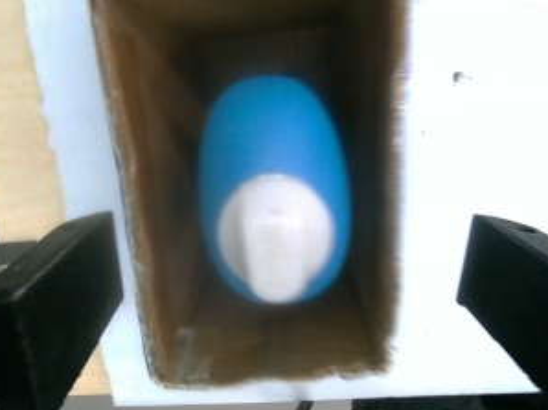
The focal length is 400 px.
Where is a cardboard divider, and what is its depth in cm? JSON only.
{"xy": [181, 46], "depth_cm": 23.0}
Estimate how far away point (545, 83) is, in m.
0.272
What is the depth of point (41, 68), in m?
0.305
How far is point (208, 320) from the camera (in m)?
0.199
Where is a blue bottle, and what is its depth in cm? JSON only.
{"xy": [273, 173], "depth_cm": 13.4}
